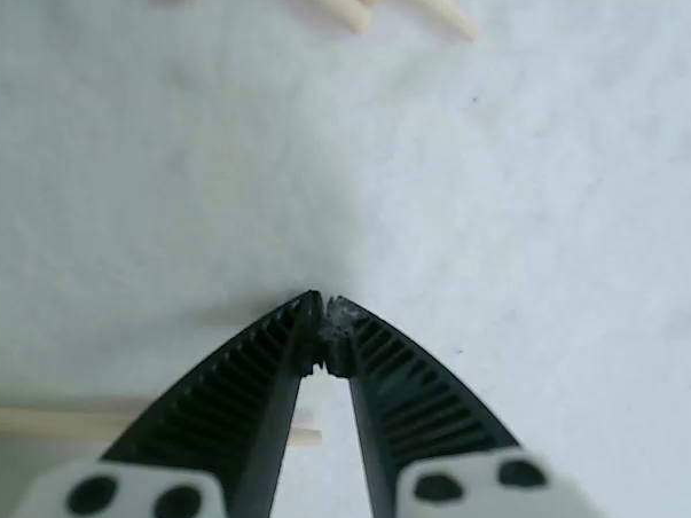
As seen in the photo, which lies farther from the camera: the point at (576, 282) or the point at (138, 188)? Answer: The point at (576, 282).
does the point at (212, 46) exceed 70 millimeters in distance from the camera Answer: Yes.
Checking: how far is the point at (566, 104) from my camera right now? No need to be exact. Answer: 151 millimeters.
